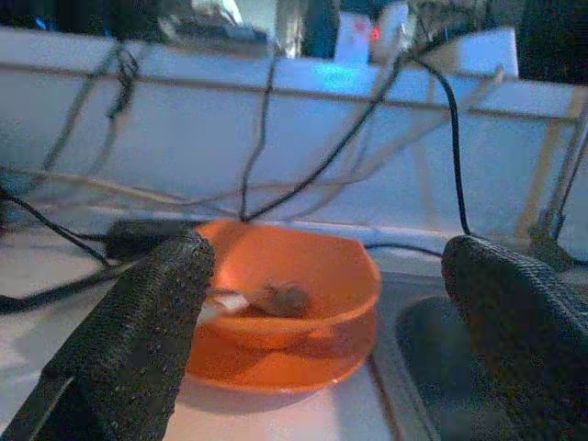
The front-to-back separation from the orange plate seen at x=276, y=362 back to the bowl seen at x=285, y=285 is 77 millimetres.
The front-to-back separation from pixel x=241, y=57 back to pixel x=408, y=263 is 70 millimetres.
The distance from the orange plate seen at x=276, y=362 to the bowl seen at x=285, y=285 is 89 millimetres.
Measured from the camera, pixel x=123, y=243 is 415 millimetres away.
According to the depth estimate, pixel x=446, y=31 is 423 millimetres from the camera.
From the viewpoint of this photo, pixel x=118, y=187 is 456 millimetres away.
